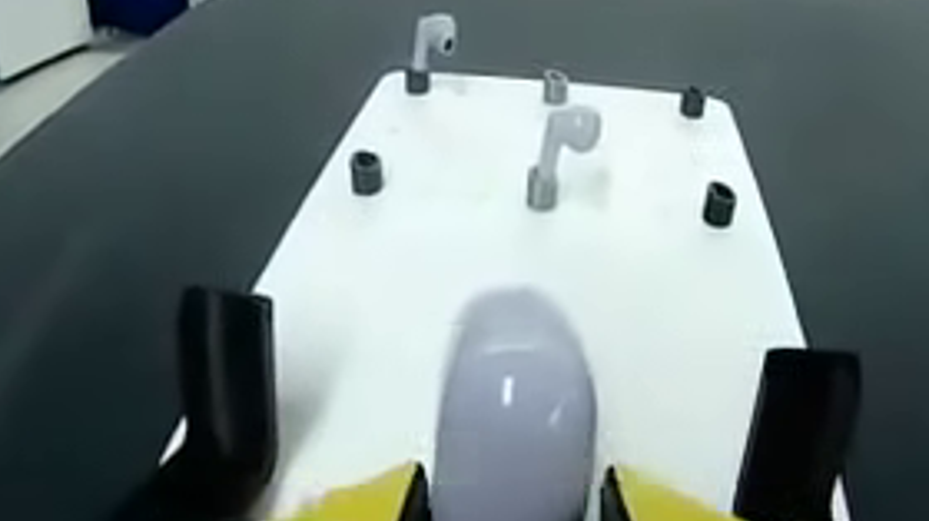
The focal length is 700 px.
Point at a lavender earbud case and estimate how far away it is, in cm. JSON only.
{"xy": [512, 436], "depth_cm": 9.0}
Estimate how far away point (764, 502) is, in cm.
12.4
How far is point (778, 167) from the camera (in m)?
0.28
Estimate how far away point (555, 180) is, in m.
0.23
